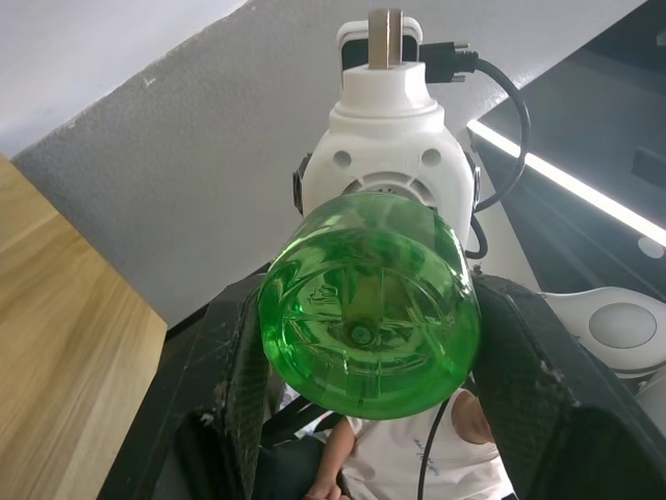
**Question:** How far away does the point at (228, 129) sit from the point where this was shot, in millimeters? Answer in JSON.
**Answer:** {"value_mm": 633}

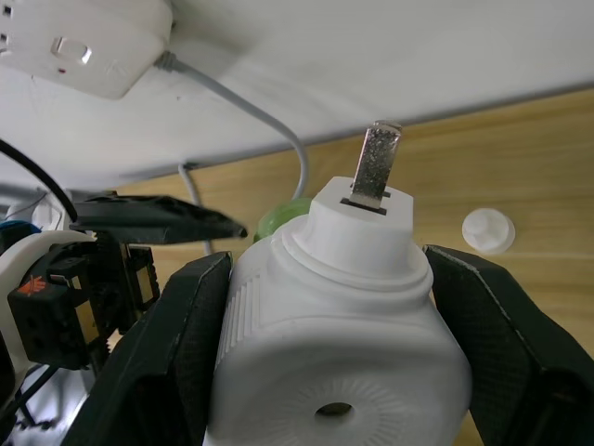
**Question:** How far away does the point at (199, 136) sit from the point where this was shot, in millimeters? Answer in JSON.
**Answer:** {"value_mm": 393}

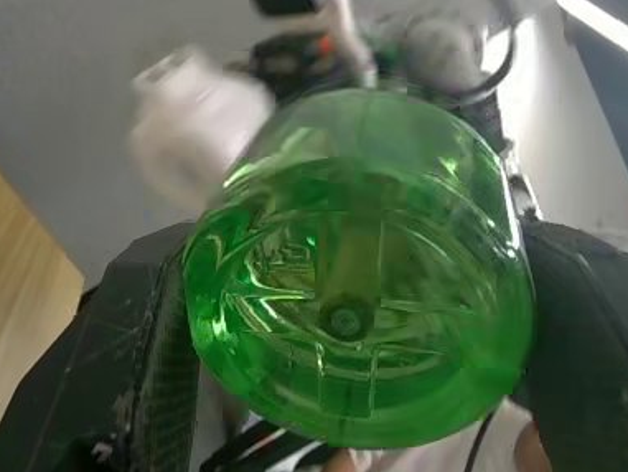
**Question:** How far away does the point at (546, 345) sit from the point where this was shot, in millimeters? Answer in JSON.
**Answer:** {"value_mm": 83}

